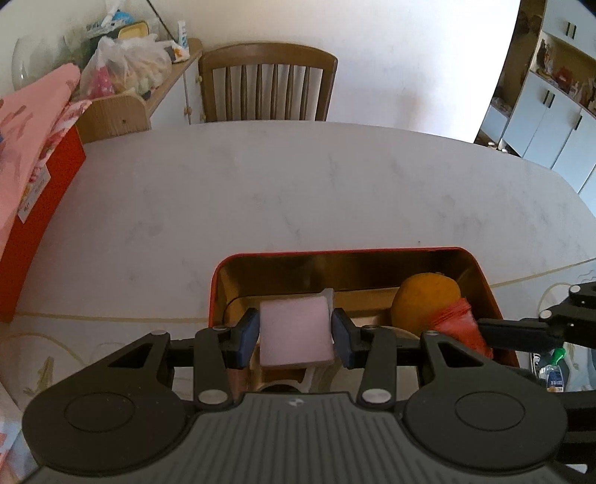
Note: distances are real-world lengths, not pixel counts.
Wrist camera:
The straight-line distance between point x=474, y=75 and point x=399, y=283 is 50.5 inches.
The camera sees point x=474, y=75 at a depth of 34.7 inches.
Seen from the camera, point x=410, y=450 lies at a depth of 1.6 inches.
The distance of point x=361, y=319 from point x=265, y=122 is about 12.9 inches.
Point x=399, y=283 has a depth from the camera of 8.2 inches.
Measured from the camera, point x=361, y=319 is 8.1 inches away.
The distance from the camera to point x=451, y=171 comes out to 14.3 inches.
